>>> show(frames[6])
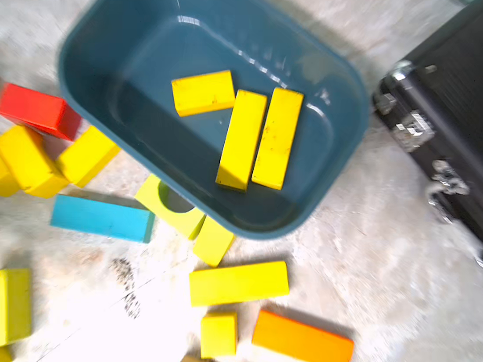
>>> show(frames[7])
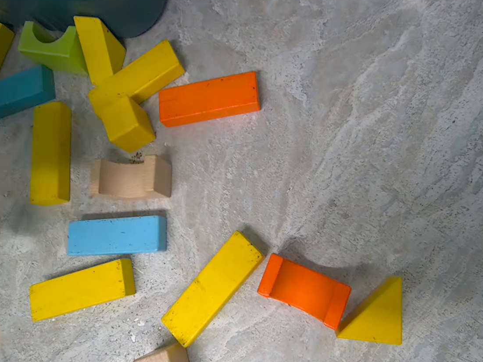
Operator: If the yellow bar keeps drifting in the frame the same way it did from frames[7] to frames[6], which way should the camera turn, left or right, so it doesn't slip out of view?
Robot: right
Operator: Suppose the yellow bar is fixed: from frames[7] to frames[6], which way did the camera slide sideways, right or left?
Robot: left
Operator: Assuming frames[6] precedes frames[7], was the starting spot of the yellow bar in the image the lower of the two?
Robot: yes
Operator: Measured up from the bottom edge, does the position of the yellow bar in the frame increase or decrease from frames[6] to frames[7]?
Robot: increase
